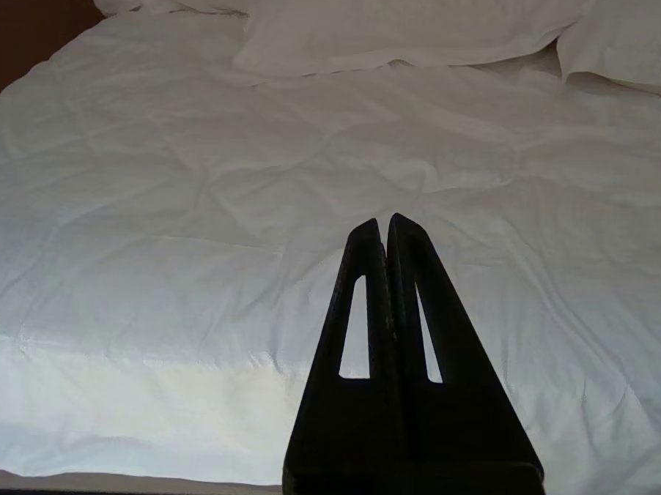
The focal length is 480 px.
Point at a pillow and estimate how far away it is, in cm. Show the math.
Pixel: (323, 27)
Edges: (247, 30), (561, 30)
Size in the image = 561 − 247 = 314 px
True size ≈ 59.8 cm
Distance from the camera = focal length × true size ÷ size in the image = 480 × 59.8 ÷ 314 = 91.4 cm
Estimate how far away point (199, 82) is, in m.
0.907
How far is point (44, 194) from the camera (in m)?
0.658
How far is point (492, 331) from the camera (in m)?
0.489
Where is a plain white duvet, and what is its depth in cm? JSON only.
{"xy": [111, 227], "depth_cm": 60.8}
